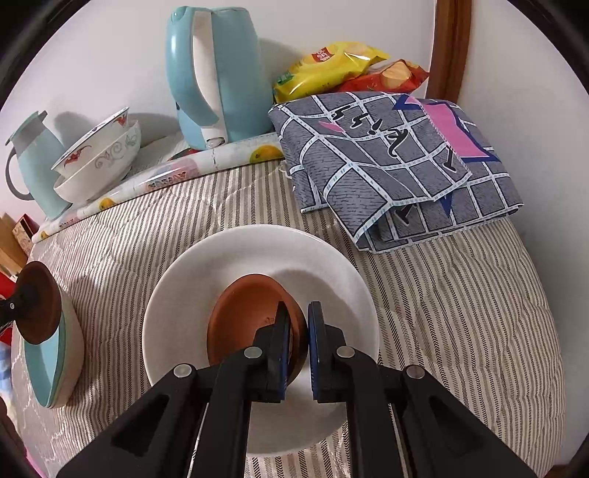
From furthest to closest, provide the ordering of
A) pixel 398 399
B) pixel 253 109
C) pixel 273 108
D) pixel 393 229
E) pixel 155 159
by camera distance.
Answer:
pixel 155 159 → pixel 253 109 → pixel 273 108 → pixel 393 229 → pixel 398 399

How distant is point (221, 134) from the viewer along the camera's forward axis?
0.798 ft

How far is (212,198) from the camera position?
0.232 meters

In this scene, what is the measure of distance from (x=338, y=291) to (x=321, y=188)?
0.084 meters

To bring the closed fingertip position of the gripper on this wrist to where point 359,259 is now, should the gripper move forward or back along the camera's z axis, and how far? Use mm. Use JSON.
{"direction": "forward", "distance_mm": 52}

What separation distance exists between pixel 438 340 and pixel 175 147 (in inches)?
17.08

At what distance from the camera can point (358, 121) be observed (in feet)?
0.657

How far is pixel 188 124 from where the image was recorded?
242 mm

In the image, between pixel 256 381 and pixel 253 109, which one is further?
pixel 253 109

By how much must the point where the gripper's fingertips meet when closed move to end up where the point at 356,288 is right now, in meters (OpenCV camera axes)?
(0.027, -0.018, -0.020)

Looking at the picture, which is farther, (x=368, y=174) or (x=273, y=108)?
(x=273, y=108)

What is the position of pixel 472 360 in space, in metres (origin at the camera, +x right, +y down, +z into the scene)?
(0.138, 0.087, 0.125)

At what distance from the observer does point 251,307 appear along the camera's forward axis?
13.2 centimetres

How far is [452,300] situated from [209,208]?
9.77 inches

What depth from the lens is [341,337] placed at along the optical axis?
91mm

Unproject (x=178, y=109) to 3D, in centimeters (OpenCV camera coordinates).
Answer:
(-16.3, -19.1, 22.9)

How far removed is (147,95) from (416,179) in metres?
0.465

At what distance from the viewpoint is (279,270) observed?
13.7 cm

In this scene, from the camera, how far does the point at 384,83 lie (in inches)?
8.43

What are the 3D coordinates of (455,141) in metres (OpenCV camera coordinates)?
(0.179, -0.126, 0.192)

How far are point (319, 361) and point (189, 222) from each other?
19.9 cm

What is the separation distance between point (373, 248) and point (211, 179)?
7.88 inches

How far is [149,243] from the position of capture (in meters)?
0.207

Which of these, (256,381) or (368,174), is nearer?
(256,381)

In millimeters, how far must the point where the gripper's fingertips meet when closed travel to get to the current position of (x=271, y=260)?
36

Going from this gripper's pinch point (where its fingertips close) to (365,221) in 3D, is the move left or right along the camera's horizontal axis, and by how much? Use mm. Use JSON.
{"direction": "right", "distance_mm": 41}

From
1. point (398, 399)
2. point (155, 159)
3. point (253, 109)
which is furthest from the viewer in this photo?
point (155, 159)
